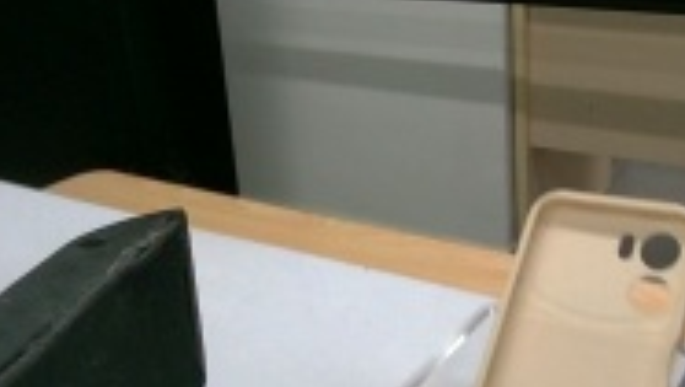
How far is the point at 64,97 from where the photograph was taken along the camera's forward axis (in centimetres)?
172.5

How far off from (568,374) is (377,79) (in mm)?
1474

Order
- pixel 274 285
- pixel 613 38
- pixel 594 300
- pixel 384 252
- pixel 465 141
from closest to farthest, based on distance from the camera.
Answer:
pixel 594 300 → pixel 274 285 → pixel 384 252 → pixel 613 38 → pixel 465 141

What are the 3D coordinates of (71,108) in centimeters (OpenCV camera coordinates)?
(-52.8, -17.0, 173.9)

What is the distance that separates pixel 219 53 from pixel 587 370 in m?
1.49

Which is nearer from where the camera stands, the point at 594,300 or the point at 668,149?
the point at 594,300

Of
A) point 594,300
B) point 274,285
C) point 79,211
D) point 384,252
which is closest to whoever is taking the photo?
point 594,300

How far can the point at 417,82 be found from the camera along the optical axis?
1705mm

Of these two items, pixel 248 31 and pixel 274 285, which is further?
pixel 248 31

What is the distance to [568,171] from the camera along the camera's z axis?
1848 millimetres

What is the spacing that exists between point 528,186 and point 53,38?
988mm

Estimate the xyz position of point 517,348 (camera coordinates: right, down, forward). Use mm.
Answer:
(76, 67, 341)

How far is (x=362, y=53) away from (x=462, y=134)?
28.2 cm

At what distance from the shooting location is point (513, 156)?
1.65m

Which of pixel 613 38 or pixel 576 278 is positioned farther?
pixel 613 38

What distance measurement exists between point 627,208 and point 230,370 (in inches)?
9.65

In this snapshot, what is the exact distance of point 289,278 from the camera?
56.4 cm

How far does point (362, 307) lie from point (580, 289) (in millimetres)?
197

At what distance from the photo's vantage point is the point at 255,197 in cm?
212.5

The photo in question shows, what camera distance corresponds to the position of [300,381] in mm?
451

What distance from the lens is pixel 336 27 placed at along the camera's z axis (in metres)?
1.78

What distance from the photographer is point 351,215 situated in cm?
196.4

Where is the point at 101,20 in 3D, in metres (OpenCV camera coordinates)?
(-0.452, -0.335, 1.662)
